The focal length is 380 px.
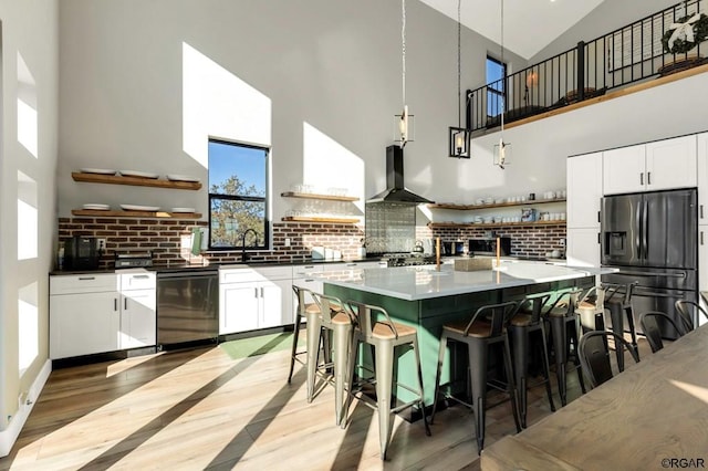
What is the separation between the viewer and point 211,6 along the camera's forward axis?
491 centimetres

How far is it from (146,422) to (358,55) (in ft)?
18.9

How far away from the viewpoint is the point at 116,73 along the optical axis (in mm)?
4324

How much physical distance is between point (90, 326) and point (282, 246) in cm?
245

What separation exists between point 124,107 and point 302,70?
2.47 meters

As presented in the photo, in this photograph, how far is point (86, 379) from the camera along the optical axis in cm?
327

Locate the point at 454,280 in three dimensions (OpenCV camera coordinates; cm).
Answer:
(72, 32, 274)

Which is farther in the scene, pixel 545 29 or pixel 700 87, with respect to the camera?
pixel 545 29

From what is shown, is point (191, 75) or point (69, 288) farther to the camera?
point (191, 75)

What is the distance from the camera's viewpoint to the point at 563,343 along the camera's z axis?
273 centimetres

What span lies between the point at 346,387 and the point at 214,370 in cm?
151

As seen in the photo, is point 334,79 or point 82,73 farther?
point 334,79

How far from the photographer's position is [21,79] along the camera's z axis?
9.26 ft

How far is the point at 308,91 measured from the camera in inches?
224

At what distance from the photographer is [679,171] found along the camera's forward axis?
4164mm

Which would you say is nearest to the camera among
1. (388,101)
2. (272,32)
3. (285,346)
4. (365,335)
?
(365,335)

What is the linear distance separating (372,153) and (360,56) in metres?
1.57

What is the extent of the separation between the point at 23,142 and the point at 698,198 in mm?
6284

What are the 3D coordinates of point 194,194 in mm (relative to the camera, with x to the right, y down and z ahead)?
(-2012, -522, 4789)

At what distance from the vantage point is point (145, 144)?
14.7 feet

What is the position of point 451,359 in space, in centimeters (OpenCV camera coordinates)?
(68, 86, 264)

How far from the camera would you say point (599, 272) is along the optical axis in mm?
3279

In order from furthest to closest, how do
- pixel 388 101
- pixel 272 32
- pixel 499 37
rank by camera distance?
pixel 499 37 → pixel 388 101 → pixel 272 32
